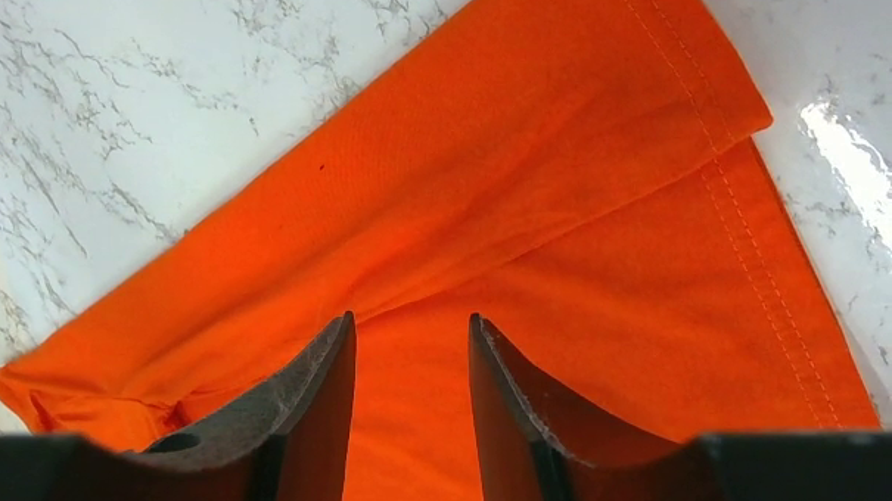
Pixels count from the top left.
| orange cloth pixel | (538,190) |
